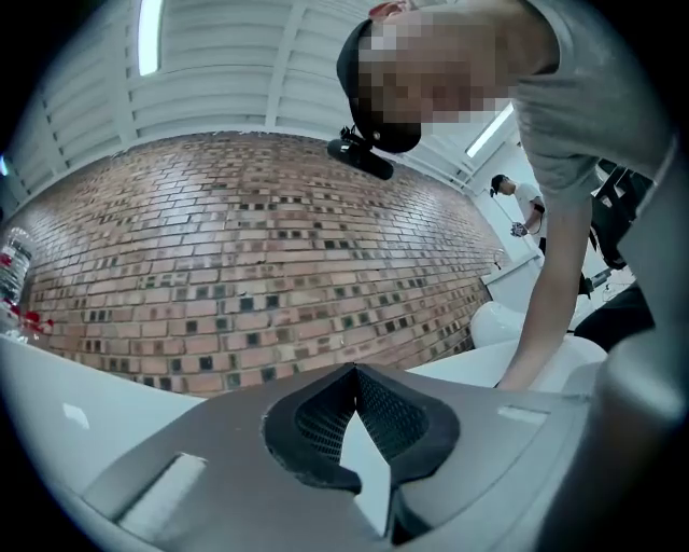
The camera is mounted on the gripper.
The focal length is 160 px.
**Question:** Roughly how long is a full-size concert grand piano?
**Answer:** A concert grand piano is usually about 2.7 metres, or 9 feet, long.

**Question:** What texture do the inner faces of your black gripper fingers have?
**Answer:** A fine grid of small bumps or holes

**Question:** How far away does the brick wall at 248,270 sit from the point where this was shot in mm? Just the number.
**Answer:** 552

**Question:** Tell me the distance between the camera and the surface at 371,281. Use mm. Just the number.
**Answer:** 731

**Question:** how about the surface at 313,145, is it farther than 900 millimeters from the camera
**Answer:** Yes.

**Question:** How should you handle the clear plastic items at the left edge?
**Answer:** Grip them gently, since thin clear plastic could dent or crush under a hard squeeze.

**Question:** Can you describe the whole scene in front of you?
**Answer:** I'm looking across a white surface in a room with a brick wall and a white ceiling. A person in a cap and a light T-shirt leans in close on the right with one arm reaching down, and another person stands further back. Some clear plastic with red parts sits at the far left edge.

